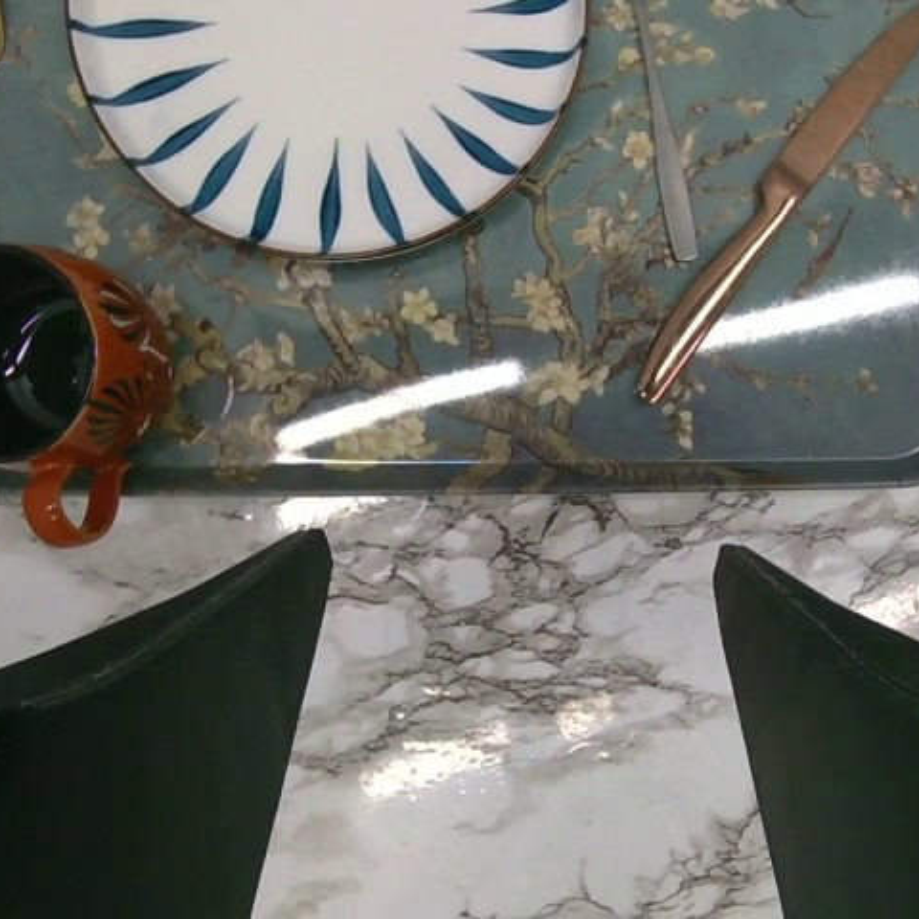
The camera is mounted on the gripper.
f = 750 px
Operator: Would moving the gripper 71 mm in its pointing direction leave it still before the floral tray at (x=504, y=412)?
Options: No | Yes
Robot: Yes
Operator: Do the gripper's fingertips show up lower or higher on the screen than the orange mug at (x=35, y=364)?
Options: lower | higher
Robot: lower
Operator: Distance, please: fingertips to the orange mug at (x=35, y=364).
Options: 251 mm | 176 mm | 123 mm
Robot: 251 mm
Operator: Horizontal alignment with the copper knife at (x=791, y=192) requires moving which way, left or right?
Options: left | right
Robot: right
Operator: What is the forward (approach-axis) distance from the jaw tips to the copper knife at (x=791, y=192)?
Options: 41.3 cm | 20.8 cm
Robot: 20.8 cm
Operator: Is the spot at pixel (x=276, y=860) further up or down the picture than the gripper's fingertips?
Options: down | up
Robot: down
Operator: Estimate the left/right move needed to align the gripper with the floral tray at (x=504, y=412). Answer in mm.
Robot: Left: 11 mm.
